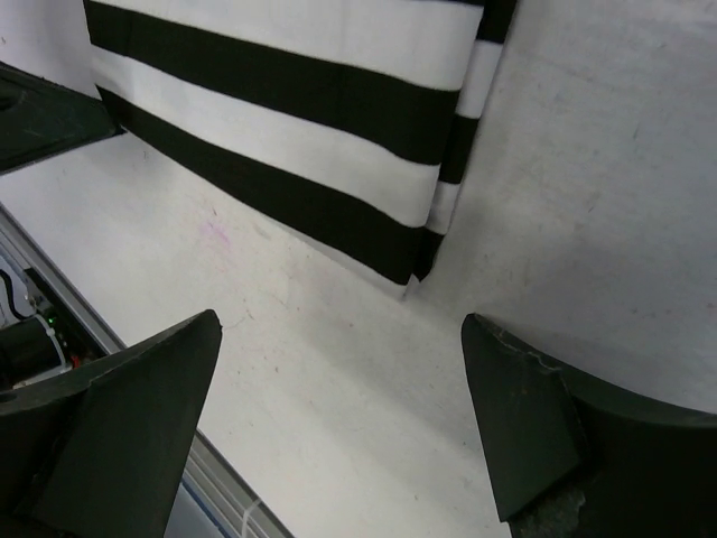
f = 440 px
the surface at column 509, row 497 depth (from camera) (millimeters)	104
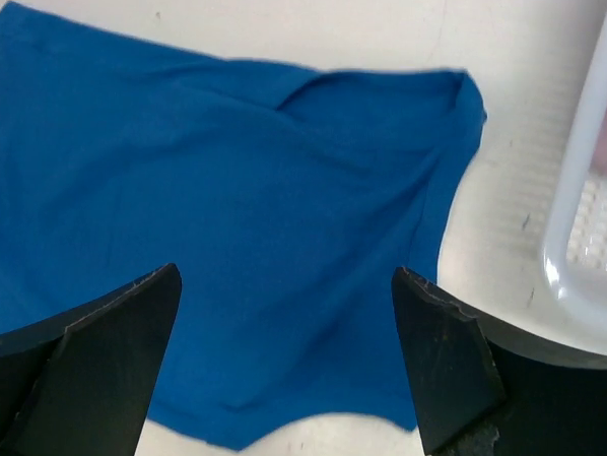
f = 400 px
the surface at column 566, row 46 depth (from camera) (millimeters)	319
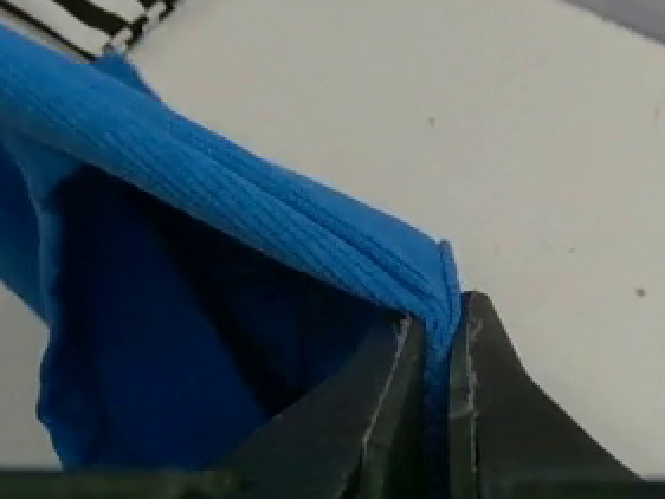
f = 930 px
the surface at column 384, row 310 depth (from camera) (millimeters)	134
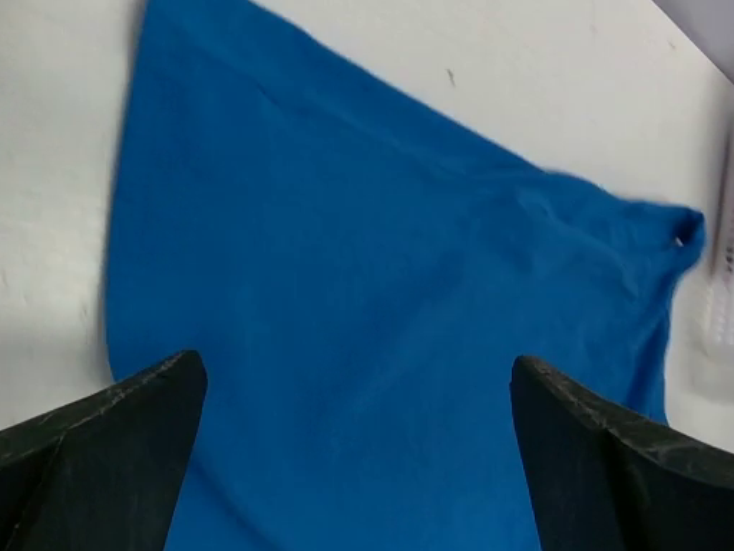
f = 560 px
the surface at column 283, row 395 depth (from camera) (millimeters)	295
